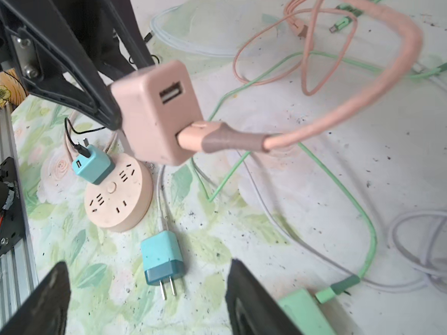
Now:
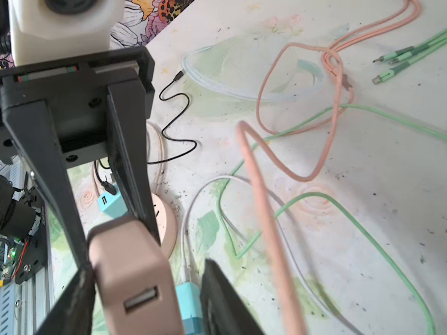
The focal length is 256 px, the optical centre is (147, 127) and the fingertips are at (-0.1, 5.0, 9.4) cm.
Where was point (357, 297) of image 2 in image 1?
[314, 222]
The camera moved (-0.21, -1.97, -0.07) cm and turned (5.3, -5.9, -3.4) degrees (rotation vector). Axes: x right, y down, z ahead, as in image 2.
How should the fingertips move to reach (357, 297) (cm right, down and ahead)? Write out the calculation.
In image 1: (314, 222)
Lens distortion: small, but non-square pixels can throw off triangulation
Depth by eye ≈ 22.2 cm
Right of the camera ≈ 18.3 cm
Down from the camera ≈ 13.7 cm
Offset = (right, down, depth) - fingertips = (18.3, 13.7, 22.2) - (-0.1, 5.0, 9.4) = (18.4, 8.7, 12.8) cm
Would closing now pinch that exact spot? no
